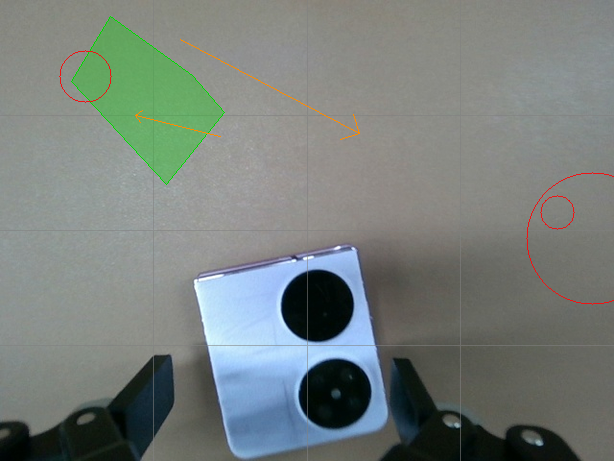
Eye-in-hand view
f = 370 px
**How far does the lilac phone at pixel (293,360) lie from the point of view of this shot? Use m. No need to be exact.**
0.16 m

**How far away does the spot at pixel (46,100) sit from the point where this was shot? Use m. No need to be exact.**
0.18 m

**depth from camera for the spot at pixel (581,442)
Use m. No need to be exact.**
0.19 m

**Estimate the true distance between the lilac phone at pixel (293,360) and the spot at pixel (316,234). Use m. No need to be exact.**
0.06 m

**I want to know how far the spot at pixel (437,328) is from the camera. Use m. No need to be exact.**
0.18 m

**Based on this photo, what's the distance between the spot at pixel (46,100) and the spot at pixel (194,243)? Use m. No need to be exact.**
0.10 m

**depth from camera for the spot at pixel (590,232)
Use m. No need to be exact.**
0.19 m

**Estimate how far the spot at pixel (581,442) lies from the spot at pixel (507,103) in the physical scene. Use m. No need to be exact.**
0.17 m

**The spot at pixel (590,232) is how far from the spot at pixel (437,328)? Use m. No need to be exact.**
0.09 m

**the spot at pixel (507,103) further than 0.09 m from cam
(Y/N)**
Y

